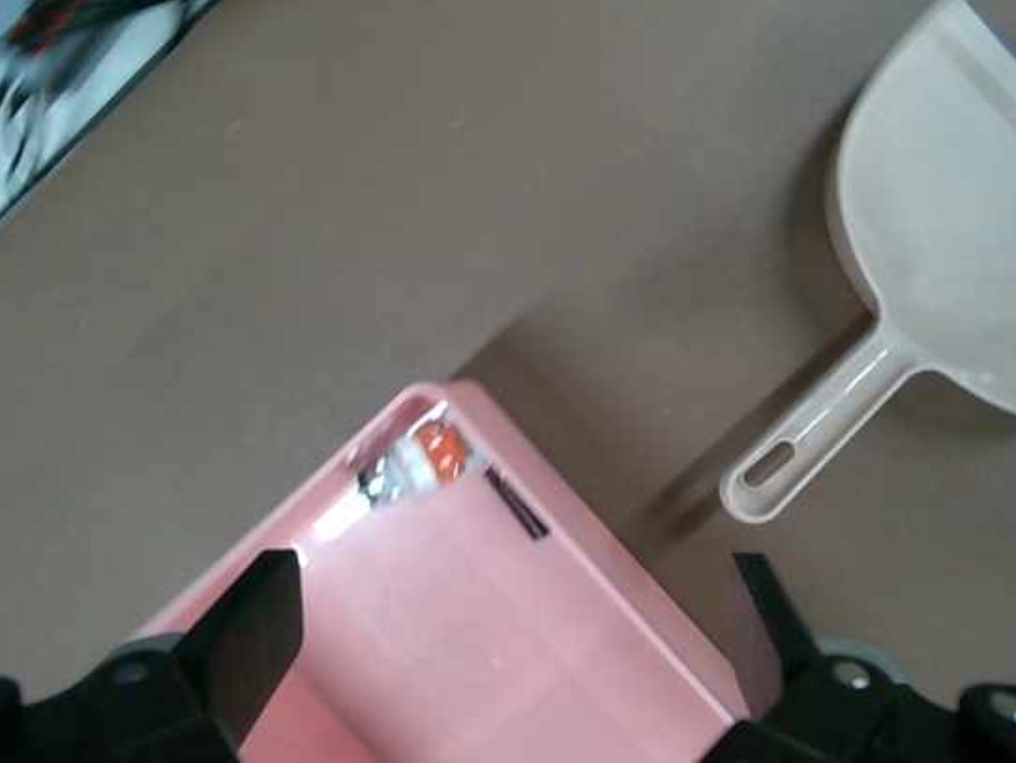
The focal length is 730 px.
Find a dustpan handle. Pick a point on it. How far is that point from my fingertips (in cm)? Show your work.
Where the fingertips would meet: pixel (515, 595), depth ≈ 16.4 cm
Dustpan handle: pixel (806, 435), depth ≈ 43.2 cm
Forward = object depth - fingertip depth = 43.2 - 16.4 = 26.8 cm
Right of the fingertips ≈ 15.7 cm
Down from the fingertips ≈ 0.6 cm
Total distance = √(forward² + right² + down²) = √(26.8² + 15.7² + 0.6²) = 31.1 cm
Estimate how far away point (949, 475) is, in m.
0.432
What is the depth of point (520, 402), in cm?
45.4
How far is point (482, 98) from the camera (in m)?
0.445
